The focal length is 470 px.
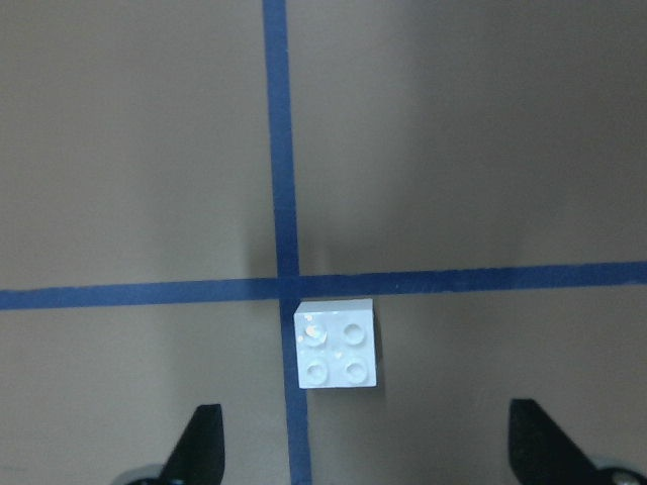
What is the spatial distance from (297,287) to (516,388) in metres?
0.105

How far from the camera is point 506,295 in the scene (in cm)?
19.9

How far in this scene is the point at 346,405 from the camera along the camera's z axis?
21.1 cm

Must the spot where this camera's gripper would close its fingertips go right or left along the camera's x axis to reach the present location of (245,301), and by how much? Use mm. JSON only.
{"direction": "left", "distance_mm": 49}

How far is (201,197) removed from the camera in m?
0.205

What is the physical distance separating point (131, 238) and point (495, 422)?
0.595 feet

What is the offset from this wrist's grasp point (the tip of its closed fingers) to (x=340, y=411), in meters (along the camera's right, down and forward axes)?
(-0.006, 0.019, 0.051)

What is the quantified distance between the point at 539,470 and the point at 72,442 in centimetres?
20.9

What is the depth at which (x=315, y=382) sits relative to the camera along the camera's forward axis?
18.6 cm

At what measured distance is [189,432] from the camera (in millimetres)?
126

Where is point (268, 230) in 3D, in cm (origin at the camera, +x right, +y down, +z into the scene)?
(-2.6, -0.5, 20.4)

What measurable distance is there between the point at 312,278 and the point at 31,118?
0.144m

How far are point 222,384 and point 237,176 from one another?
0.095m

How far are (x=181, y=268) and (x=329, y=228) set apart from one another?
69 mm

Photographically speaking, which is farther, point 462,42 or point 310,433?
point 310,433

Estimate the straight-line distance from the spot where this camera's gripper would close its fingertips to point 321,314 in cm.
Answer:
4.2

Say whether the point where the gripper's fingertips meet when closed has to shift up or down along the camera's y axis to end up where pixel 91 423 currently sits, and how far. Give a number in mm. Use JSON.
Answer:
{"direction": "down", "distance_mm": 29}

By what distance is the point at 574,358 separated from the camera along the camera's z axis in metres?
0.200

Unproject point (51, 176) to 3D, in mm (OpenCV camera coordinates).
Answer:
(-124, -29, 210)

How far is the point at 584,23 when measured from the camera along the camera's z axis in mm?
184

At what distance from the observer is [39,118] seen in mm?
207

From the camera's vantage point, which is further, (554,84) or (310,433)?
(310,433)

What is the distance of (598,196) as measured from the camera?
0.627 ft

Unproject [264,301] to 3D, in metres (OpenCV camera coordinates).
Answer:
(-0.028, 0.027, 0.209)

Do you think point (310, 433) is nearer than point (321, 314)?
No
